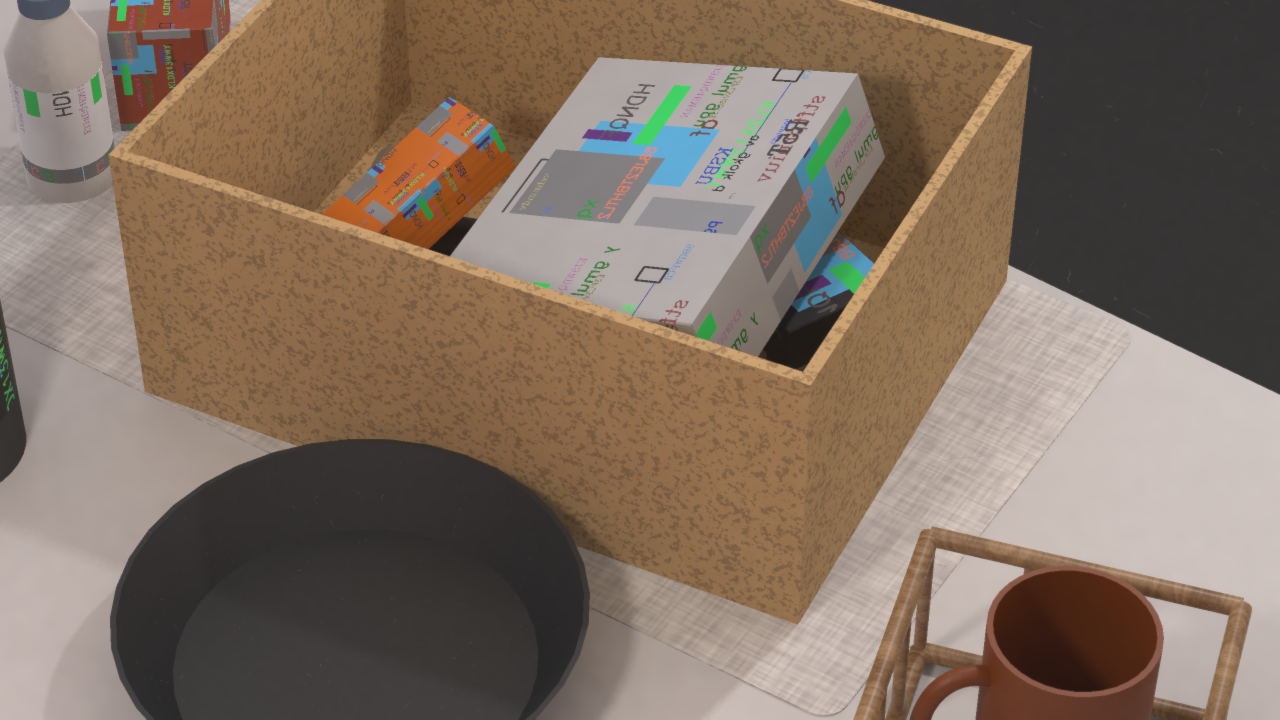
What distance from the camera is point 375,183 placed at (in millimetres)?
1695

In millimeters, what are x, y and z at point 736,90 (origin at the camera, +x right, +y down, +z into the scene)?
(53, -148, 1649)

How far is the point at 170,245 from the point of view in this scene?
1.594 metres

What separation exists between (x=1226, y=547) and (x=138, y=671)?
0.573 meters

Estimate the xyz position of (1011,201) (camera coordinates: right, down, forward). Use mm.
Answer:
(211, -90, 1705)

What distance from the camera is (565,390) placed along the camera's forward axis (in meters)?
1.524

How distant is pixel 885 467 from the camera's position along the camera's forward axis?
1.625 m

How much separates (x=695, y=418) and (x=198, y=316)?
0.983 feet

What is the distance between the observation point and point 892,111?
170.4 cm

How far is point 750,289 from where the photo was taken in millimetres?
1553

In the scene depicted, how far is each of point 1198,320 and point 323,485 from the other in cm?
155.8

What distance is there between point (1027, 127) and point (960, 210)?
1.621 metres

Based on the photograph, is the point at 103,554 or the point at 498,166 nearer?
the point at 103,554

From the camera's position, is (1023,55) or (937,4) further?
(937,4)

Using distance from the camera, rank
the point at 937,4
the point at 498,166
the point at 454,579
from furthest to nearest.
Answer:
the point at 937,4, the point at 498,166, the point at 454,579

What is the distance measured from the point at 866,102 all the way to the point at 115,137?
49.6cm

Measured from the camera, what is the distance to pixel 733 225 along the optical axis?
5.113 ft

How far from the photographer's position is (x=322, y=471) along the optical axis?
1.595 m

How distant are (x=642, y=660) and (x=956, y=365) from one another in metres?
0.283

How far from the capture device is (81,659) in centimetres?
154.1

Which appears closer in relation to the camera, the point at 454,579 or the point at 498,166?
the point at 454,579

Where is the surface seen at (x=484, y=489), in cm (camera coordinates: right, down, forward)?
(-8.2, 6.8, 158.1)

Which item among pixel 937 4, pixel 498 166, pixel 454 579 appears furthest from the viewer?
pixel 937 4
